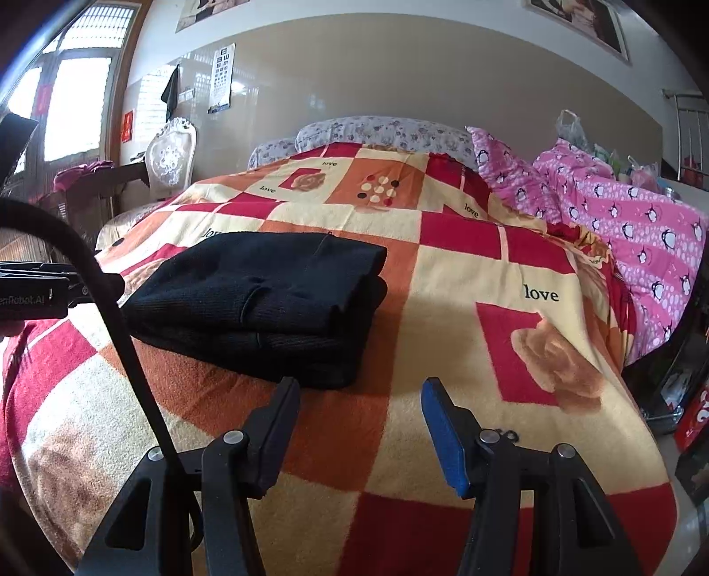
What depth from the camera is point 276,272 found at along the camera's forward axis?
8.11 inches

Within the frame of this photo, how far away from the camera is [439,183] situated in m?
0.828

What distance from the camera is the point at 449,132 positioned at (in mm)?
900

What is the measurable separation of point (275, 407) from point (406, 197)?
81.1 centimetres

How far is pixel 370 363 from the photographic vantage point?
0.201 meters

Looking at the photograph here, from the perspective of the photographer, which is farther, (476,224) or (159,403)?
(476,224)

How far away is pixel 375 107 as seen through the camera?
1.112m

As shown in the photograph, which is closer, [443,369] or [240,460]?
[240,460]

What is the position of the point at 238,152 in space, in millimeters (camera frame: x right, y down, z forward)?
(-715, -986, 1347)

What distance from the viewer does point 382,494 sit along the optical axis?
11.4 centimetres

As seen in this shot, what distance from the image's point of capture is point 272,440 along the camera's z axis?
0.252 ft

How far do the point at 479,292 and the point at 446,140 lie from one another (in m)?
0.914

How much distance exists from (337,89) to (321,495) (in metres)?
1.613

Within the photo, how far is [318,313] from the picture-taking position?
0.496 feet

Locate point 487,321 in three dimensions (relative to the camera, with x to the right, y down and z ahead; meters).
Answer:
(0.138, 0.007, 0.264)

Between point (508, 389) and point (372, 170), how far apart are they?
846 mm

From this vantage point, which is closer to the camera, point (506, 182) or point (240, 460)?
point (240, 460)
